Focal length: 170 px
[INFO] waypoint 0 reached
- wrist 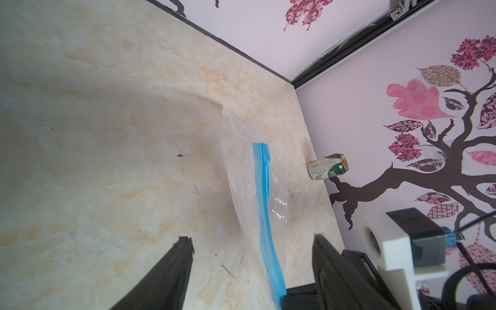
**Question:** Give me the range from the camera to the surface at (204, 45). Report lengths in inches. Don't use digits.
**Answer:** Sixteen inches.

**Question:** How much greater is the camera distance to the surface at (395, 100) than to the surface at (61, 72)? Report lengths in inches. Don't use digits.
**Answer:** Fifteen inches.

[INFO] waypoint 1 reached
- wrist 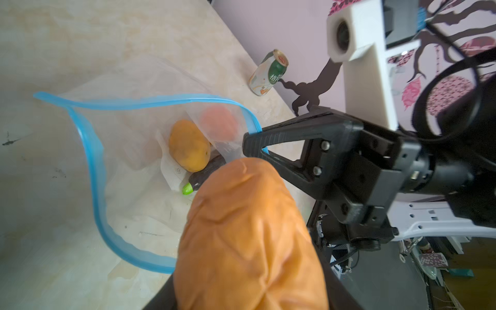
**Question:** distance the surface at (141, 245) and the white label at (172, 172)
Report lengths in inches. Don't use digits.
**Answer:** Four inches.

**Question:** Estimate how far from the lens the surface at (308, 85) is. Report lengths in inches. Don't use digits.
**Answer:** Twenty-four inches.

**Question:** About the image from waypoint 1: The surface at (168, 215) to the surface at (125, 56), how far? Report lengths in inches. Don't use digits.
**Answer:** Twelve inches.

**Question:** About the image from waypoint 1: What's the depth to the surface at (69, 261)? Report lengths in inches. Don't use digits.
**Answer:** Eight inches.

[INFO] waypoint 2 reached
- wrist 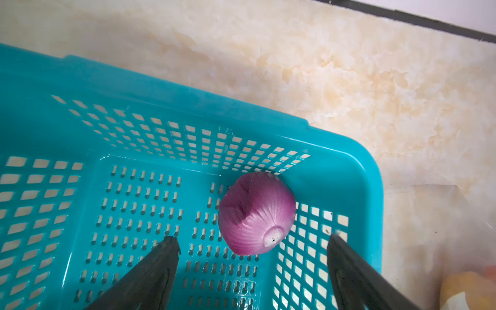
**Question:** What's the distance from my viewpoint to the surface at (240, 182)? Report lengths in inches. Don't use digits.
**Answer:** Six inches.

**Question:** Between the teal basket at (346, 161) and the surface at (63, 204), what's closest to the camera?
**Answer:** The teal basket at (346, 161).

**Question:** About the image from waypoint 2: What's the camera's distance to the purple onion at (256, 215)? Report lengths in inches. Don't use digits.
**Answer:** Five inches.

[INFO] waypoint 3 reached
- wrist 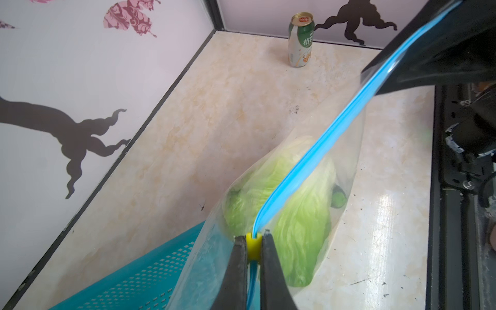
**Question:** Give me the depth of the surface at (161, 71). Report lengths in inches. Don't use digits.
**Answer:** Twenty-three inches.

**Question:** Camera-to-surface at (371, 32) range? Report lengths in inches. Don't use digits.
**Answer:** Twenty-one inches.

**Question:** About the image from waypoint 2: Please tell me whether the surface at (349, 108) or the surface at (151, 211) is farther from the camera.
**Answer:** The surface at (349, 108).

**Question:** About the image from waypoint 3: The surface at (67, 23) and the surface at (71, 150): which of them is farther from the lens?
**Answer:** The surface at (71, 150).

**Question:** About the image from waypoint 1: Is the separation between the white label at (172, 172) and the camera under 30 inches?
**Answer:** Yes.

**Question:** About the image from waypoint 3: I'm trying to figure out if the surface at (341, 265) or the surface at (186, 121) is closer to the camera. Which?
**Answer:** The surface at (341, 265).

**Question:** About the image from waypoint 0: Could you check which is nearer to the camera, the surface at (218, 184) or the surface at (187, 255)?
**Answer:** The surface at (187, 255).

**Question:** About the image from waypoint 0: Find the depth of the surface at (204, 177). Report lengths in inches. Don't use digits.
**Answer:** Twelve inches.

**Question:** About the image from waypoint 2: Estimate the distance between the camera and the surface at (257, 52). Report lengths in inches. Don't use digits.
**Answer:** Nine inches.

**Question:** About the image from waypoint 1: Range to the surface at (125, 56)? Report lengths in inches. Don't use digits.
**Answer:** Thirteen inches.

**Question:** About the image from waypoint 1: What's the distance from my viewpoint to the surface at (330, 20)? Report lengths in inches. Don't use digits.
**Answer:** Five inches.

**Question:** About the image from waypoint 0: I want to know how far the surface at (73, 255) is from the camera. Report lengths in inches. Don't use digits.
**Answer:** Seven inches.

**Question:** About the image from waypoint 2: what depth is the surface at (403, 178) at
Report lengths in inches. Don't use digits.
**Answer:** Ten inches.

